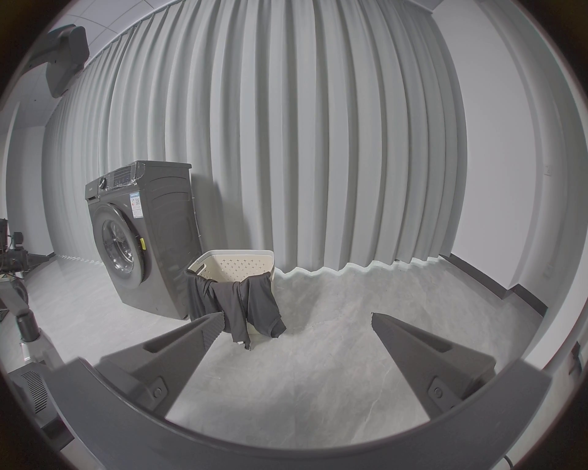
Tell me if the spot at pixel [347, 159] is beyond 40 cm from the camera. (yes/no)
yes
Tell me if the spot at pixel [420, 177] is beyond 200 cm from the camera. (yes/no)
no
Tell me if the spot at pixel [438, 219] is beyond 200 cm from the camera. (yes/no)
no
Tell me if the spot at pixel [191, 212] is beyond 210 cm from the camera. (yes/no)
no
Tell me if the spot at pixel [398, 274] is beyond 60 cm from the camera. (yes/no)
yes
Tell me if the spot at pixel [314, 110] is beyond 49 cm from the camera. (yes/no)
yes
